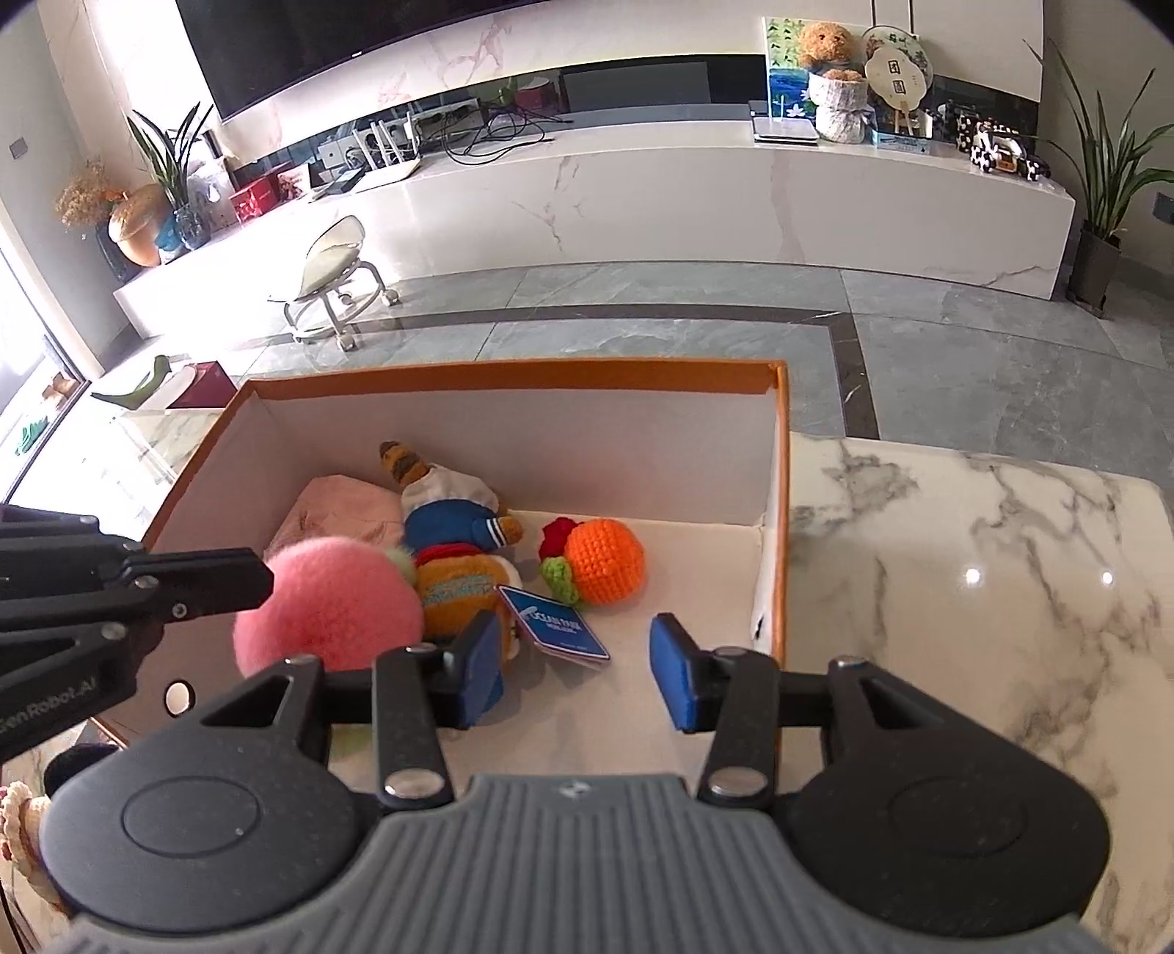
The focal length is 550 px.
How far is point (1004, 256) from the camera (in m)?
0.931
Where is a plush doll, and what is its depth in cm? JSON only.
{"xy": [454, 521], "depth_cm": 26.1}
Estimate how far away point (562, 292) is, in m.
1.248
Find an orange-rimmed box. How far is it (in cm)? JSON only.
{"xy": [670, 448], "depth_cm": 25.2}
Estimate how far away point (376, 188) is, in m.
1.229
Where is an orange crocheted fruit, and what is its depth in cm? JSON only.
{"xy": [605, 555], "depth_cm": 25.0}
